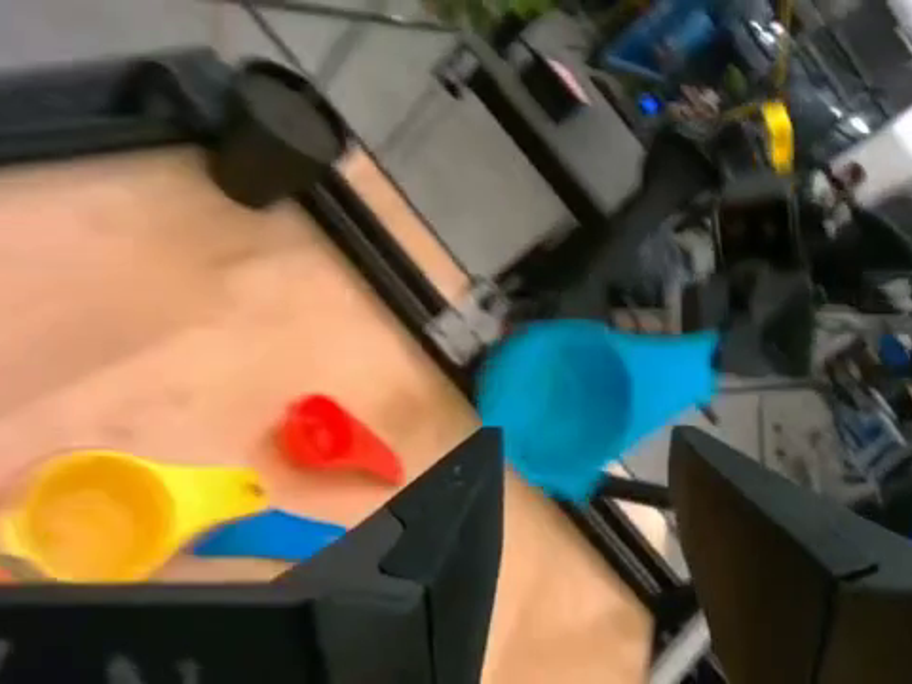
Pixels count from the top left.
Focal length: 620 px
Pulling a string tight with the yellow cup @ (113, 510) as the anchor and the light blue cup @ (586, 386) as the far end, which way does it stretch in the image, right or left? right
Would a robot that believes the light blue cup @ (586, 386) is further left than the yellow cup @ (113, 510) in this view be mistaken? yes
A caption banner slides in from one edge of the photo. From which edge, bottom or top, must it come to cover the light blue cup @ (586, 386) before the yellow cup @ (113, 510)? top
